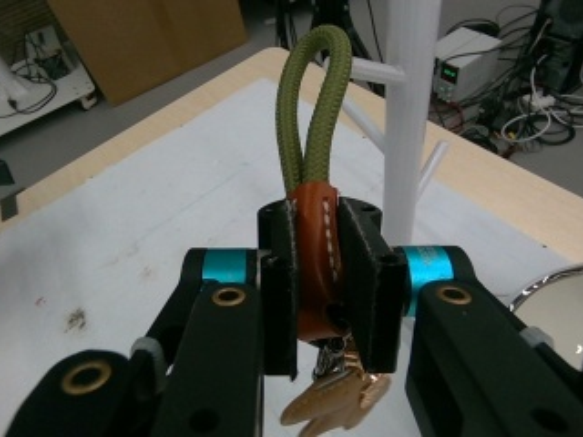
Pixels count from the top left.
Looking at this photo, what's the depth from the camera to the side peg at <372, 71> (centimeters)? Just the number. 16.5
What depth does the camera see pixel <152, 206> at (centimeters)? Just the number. 42.3
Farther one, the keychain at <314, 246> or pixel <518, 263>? pixel <518, 263>
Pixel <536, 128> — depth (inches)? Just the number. 50.4
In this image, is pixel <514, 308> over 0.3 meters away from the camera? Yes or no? no
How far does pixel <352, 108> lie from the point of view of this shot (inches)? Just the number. 9.0
